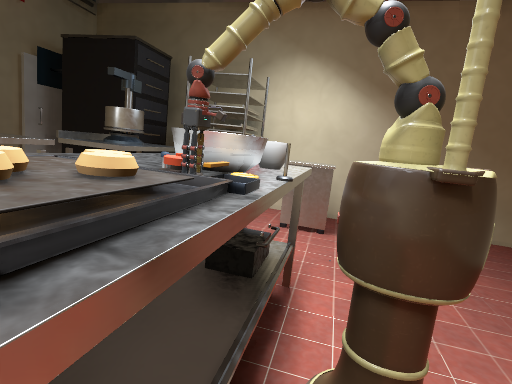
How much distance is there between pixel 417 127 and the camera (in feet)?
2.605

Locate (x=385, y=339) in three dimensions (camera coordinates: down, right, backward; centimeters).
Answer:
(41.6, 36.5, -85.1)

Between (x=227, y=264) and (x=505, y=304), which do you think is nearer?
(x=227, y=264)

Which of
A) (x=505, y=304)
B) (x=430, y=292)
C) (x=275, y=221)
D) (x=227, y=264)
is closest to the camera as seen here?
(x=430, y=292)

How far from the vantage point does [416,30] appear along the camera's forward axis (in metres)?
4.321

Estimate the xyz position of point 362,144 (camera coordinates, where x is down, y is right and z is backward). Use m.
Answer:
(-0.738, 1.656, -4.696)

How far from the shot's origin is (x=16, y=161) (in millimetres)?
479

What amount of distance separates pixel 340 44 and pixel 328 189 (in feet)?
7.772

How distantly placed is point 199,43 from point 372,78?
2.916 m

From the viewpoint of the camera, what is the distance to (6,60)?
13.969ft

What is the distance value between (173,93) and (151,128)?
1008 millimetres

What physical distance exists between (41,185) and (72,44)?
5131mm

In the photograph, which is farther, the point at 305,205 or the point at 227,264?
the point at 305,205

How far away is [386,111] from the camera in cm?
455.1

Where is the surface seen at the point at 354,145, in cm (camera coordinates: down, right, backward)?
(-72.8, 154.2, -472.8)

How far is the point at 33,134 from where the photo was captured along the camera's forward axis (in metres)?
4.658

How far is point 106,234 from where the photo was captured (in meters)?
0.360

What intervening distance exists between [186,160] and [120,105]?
402.0 centimetres

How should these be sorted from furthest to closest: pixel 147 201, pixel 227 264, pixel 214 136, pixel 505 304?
1. pixel 505 304
2. pixel 227 264
3. pixel 214 136
4. pixel 147 201

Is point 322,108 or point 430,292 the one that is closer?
point 430,292

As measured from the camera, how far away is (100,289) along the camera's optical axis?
24.8 cm

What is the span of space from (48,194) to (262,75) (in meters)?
4.984

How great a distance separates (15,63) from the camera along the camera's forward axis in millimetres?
4378
